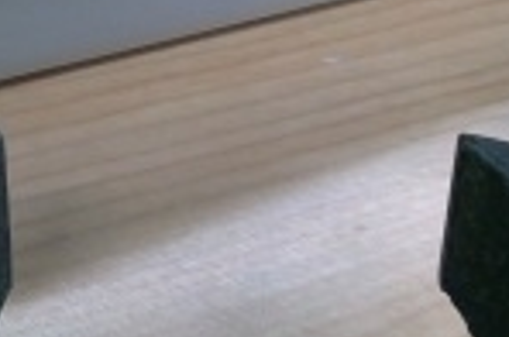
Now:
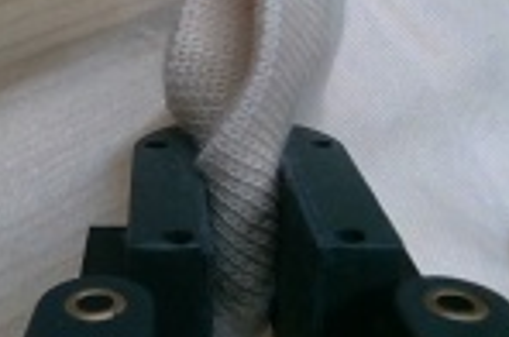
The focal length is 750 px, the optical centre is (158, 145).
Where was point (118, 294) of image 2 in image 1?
on the gripper
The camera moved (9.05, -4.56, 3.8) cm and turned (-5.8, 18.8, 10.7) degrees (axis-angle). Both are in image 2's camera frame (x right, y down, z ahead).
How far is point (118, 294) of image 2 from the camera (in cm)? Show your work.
Match in image 1: it moves with the camera, so can't triangulate
Depth by eye ≈ 7.1 cm
